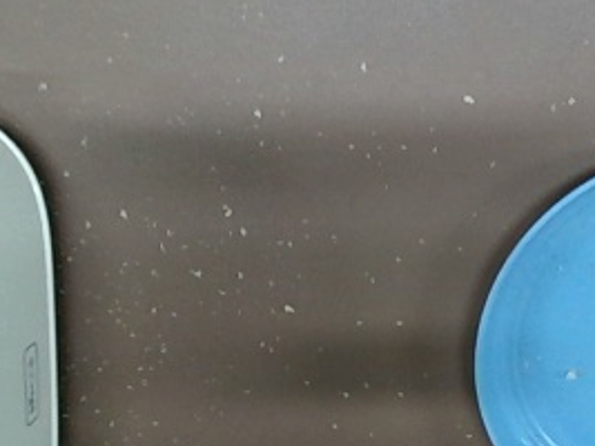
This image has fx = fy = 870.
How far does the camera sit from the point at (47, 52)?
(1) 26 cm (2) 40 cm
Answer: 2
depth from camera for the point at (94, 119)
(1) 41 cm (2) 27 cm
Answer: 1
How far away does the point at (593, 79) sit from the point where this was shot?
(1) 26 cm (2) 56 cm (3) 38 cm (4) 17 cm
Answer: 3
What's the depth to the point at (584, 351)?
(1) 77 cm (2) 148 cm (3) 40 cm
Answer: 3
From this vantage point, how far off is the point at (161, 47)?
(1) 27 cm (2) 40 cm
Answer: 2
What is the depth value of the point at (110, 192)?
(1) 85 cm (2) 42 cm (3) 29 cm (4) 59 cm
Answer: 2
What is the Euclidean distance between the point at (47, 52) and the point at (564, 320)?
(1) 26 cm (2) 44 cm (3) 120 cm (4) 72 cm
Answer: 1
